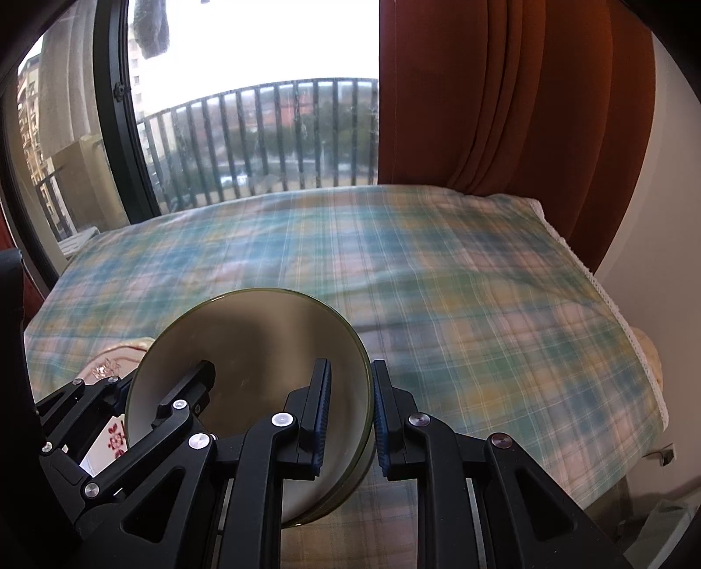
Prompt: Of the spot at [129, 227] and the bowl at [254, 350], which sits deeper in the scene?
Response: The spot at [129, 227].

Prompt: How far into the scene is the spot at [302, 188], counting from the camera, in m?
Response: Looks like 0.68 m.

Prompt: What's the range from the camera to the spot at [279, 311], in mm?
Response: About 140 mm.

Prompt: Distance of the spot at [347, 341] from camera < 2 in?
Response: no

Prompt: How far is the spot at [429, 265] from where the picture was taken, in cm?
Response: 36 cm from the camera.

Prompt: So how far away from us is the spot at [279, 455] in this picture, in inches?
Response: Estimated at 3 in.

